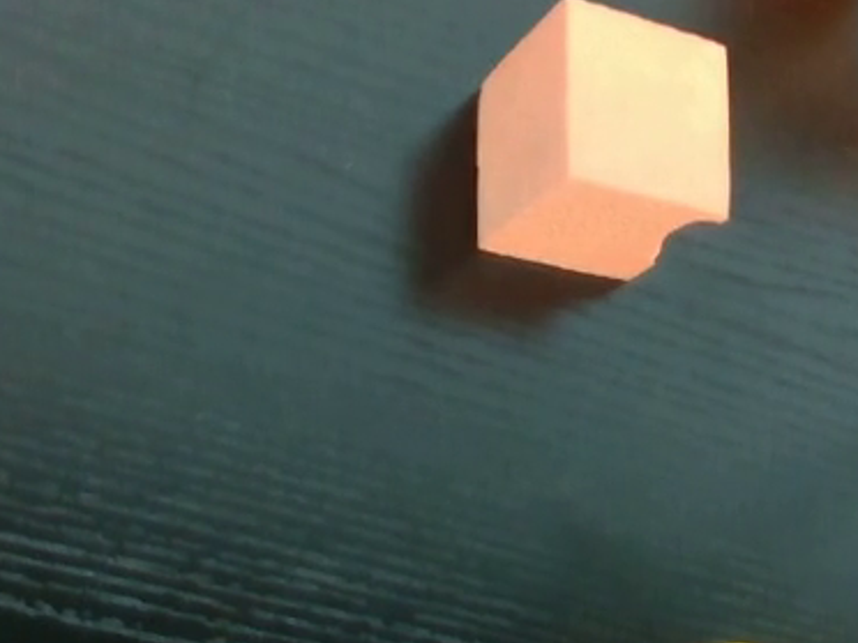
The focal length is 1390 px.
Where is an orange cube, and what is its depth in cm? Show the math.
Location: (600, 118)
Edge pixels: (604, 8), (604, 275)
Apparent size = 275 - 8 = 267 px
Actual size ≈ 5.4 cm
Distance from the camera = focal length * actual size / apparent size = 1390 * 5.4 / 267 = 28.1 cm
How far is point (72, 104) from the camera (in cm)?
25.0
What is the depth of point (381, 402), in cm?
26.7
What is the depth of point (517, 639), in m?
0.270
